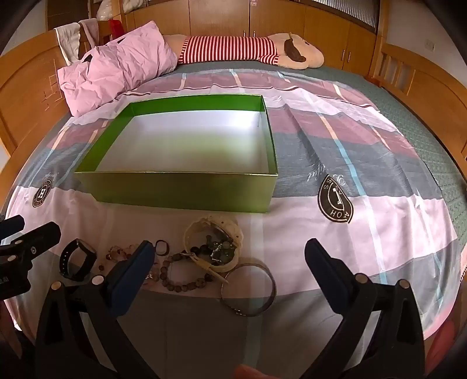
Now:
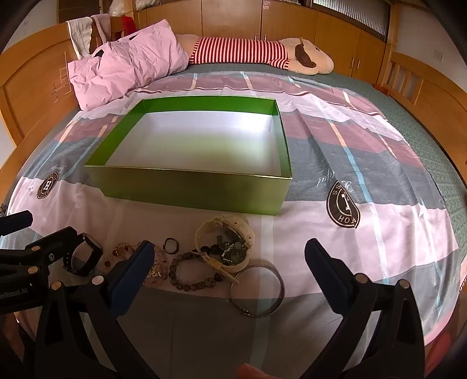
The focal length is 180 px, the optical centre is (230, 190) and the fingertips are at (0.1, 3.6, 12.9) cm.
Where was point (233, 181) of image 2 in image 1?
[220, 180]
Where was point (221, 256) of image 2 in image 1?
[210, 256]
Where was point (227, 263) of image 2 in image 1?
[216, 263]
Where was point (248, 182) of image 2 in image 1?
[235, 181]
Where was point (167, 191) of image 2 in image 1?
[155, 193]
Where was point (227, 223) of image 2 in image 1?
[214, 223]
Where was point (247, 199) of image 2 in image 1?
[235, 197]
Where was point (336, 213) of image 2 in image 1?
[328, 208]
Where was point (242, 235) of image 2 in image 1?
[230, 234]
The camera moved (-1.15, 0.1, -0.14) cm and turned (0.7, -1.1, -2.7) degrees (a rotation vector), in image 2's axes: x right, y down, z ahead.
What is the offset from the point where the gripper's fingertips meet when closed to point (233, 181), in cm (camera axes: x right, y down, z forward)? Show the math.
In image 1: (220, 180)
Lens distortion: small
Corrected for the turn = (220, 180) rotated by (-0.7, 1.1, 2.7) degrees = (224, 182)
Shift in x = 224 − 233 = -9 px, too small to triangulate
Depth ≈ 18.5 cm
Right of the camera = (x − centre x) × depth / focal length = (233 − 230) × 18.5 / 180 = 0.3 cm
Down from the camera = (y − centre y) × depth / focal length = (181 − 190) × 18.5 / 180 = -0.9 cm
From the fingertips = (right, down, depth) − fingertips = (0.3, -0.9, 18.5) − (0.1, 3.6, 12.9) = (0.2, -4.5, 5.6) cm
Is that point where the fingertips would close? no
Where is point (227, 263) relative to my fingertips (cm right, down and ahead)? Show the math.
In image 1: (216, 263)
Lens distortion: too large to triangulate
Depth ≈ 17.8 cm
Right of the camera ≈ -0.3 cm
Down from the camera ≈ 7.7 cm
From the fingertips = (right, down, depth) − fingertips = (-0.3, 7.7, 17.8) − (0.1, 3.6, 12.9) = (-0.4, 4.1, 4.9) cm
Is that point where the fingertips would close? no
